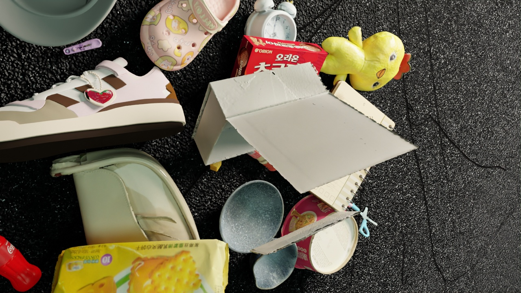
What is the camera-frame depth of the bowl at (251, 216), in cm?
69.4
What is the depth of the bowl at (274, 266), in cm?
74.4
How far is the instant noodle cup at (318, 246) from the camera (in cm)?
80.6
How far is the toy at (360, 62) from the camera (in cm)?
76.9
